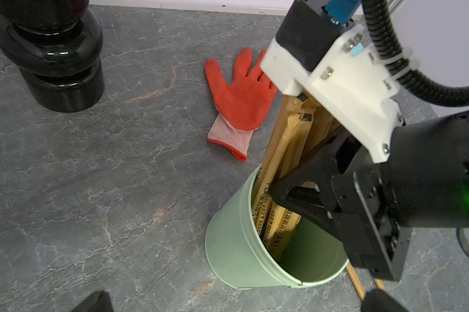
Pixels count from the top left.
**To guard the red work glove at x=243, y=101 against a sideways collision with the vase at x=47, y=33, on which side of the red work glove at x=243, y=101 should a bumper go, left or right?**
Left

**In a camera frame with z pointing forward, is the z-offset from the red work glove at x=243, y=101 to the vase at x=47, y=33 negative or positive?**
Negative

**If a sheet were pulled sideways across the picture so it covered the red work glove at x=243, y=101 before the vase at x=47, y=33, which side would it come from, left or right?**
Right

